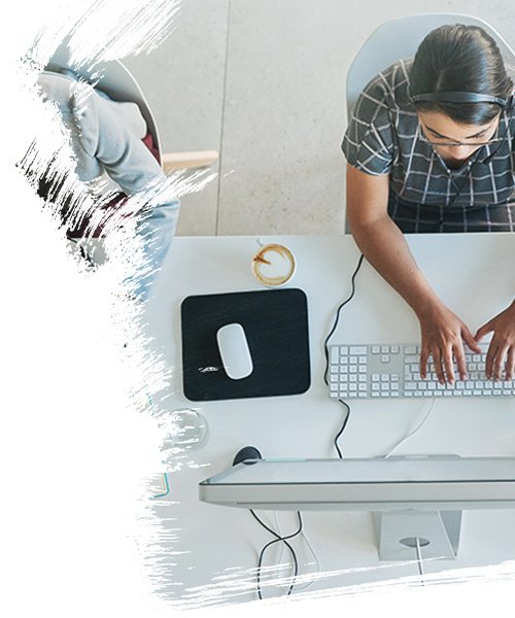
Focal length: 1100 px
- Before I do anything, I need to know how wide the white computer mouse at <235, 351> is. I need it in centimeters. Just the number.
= 5
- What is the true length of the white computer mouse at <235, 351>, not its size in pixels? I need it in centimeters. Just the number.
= 11
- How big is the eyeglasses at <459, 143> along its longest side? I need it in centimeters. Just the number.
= 15
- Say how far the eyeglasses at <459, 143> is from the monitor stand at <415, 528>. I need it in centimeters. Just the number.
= 70
